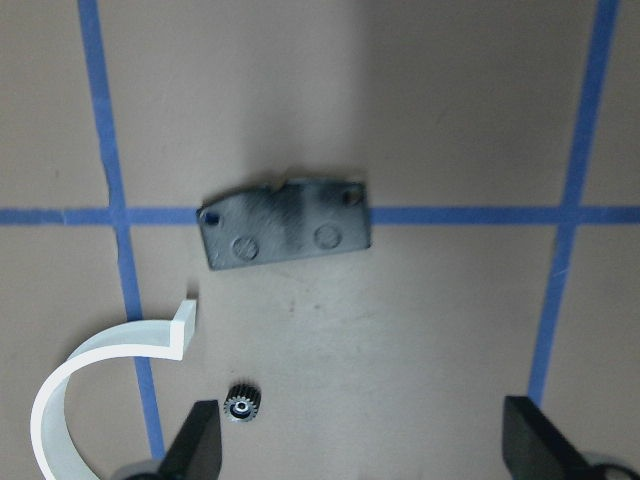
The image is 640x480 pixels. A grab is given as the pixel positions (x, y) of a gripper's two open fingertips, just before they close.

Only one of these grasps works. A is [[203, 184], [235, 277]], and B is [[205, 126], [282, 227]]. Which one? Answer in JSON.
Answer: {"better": "A", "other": "finger_hits_object"}

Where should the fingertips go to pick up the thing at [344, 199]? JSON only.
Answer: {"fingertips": [[271, 159], [296, 273]]}

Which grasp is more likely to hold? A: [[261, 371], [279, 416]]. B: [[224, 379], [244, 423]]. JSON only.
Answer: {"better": "B", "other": "slips"}

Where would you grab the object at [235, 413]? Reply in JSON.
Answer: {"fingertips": [[211, 390], [276, 409]]}

